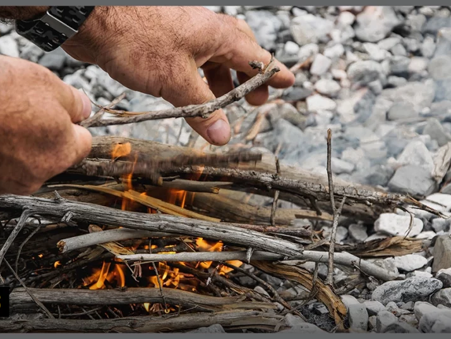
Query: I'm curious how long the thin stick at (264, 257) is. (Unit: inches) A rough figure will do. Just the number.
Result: 12
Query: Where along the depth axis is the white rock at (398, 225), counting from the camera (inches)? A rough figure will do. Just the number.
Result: 41
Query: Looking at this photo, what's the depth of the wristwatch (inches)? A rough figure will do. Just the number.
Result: 36
